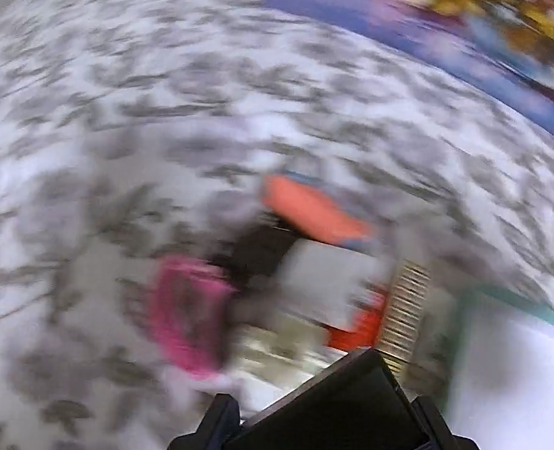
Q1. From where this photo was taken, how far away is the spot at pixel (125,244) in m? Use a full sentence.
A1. The range from the camera to the spot at pixel (125,244) is 0.240m.

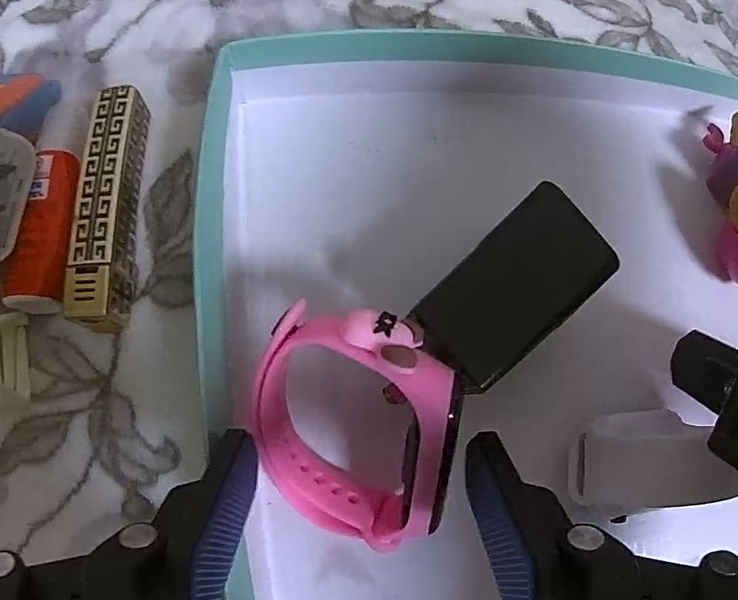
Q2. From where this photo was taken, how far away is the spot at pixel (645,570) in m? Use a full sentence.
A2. The range from the camera to the spot at pixel (645,570) is 0.067m.

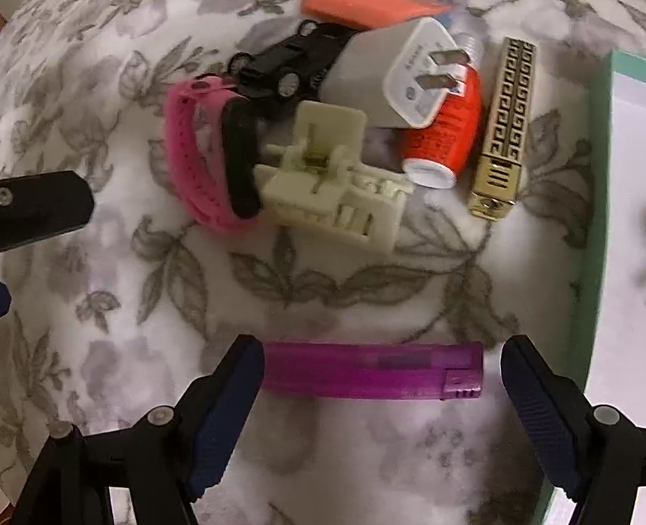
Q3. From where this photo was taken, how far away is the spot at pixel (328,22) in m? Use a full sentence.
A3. The range from the camera to the spot at pixel (328,22) is 0.155m.

